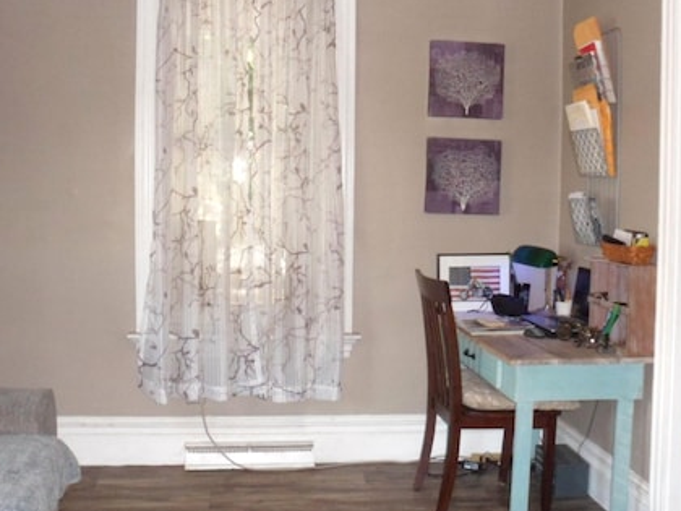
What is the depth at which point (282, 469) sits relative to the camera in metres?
3.64

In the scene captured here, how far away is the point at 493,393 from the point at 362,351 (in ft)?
2.69

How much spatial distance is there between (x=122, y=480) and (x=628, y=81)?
2722mm

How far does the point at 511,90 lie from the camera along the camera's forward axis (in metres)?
3.76

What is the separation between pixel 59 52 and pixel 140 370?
149 cm

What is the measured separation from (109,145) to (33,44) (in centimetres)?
56

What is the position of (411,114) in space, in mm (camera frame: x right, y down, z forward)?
(331, -665, 3710)

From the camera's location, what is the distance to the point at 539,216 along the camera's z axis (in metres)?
3.83

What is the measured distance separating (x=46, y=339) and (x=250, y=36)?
5.51 ft

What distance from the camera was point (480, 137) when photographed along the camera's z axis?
3.75 metres

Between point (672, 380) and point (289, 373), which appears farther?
point (289, 373)

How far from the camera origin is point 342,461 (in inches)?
149

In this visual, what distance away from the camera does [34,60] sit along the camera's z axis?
11.5 feet

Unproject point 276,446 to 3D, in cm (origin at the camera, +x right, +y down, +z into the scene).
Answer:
(-30, 88, 369)

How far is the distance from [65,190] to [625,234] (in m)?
2.41

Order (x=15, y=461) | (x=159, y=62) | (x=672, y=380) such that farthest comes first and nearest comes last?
(x=159, y=62), (x=672, y=380), (x=15, y=461)

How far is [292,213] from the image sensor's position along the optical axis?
354 centimetres

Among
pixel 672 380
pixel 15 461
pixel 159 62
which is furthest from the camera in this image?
pixel 159 62

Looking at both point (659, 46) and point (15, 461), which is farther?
point (659, 46)

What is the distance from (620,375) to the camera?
2.93 m

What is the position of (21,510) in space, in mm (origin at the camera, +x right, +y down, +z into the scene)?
(-880, 702, 2180)

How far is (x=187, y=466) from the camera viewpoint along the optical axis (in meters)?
3.61

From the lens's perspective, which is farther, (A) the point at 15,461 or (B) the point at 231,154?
(B) the point at 231,154
